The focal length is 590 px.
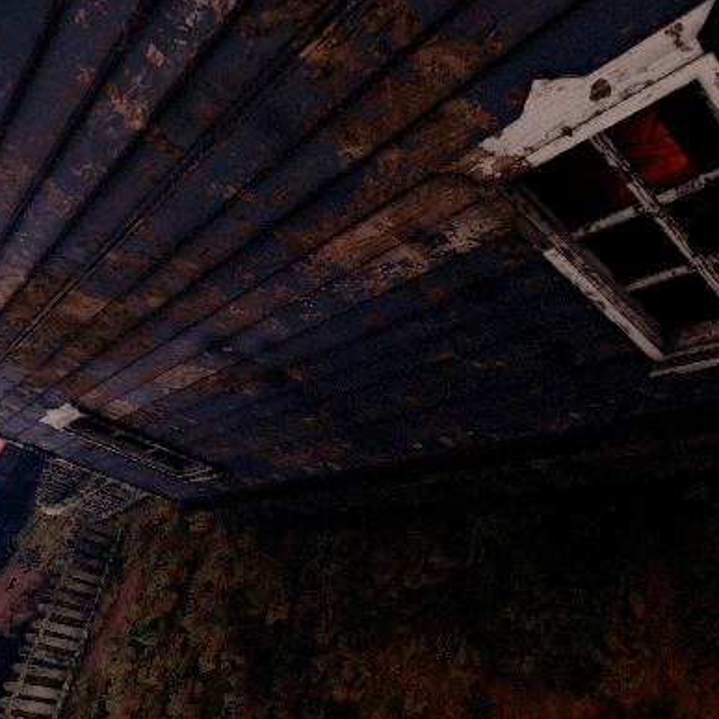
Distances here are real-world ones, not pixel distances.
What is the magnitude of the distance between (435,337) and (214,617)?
7.20m

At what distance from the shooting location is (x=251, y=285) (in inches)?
134

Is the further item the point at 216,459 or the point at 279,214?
the point at 216,459

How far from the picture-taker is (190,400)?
5258 millimetres

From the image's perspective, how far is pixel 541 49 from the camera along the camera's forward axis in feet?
5.68

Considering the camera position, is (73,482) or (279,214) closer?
(279,214)

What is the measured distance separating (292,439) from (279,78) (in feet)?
12.3

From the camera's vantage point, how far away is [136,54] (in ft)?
7.41

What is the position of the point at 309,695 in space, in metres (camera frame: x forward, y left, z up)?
(6.97, 0.48, -3.66)

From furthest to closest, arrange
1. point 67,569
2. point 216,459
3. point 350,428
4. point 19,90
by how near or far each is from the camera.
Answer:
point 67,569 → point 216,459 → point 350,428 → point 19,90

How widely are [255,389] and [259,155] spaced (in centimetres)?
247

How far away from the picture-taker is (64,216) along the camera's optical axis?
3.33 metres

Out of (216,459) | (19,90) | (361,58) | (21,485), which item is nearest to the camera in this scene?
(361,58)

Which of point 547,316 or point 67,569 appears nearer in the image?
point 547,316

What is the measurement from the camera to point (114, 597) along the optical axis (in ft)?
40.4

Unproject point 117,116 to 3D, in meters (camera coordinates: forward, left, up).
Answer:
(2.56, 0.96, 1.01)

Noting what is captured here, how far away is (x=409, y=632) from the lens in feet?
20.2

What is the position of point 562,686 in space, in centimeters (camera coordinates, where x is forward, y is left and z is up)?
(462, -161, -253)

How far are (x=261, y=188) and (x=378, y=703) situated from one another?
5.38m

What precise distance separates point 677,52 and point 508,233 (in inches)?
39.7

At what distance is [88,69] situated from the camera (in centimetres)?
238

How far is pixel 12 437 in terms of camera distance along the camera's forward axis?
790cm

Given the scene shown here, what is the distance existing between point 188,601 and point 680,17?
10157mm
